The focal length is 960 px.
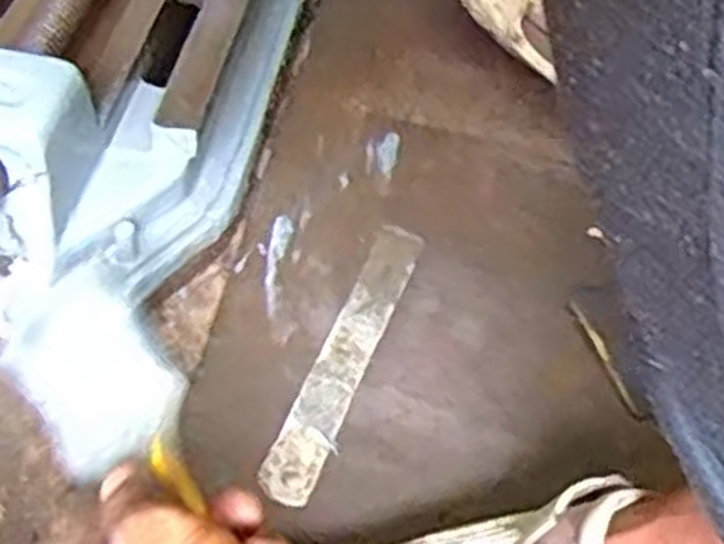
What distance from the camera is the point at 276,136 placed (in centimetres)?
57.1

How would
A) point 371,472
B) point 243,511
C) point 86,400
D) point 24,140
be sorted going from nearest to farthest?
point 243,511
point 86,400
point 24,140
point 371,472

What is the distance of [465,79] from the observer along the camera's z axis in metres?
0.616

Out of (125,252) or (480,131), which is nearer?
(125,252)

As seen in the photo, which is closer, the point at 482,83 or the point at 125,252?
the point at 125,252

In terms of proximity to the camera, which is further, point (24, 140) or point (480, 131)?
point (480, 131)

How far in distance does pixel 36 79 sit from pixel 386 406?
0.223 metres

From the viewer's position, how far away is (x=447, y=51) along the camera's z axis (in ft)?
2.067

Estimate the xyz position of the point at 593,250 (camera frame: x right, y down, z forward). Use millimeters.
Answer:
(127, -13, 542)

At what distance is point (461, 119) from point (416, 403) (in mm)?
206

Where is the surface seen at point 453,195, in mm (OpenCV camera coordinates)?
(53, -45, 557)

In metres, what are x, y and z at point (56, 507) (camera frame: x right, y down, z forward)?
(-0.135, 0.103, 0.425)

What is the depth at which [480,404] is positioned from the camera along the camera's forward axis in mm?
476

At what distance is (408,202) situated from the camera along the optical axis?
1.789 feet

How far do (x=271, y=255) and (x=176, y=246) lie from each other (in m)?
0.054

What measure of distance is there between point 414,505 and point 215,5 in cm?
29.1

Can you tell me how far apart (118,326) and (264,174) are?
20.6 cm

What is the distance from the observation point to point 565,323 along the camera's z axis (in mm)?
512

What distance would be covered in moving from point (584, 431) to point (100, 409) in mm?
241

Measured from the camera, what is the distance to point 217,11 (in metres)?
0.528

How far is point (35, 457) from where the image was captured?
439 mm

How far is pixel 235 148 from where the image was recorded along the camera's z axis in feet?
1.712

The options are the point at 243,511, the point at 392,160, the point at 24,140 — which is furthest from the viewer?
the point at 392,160
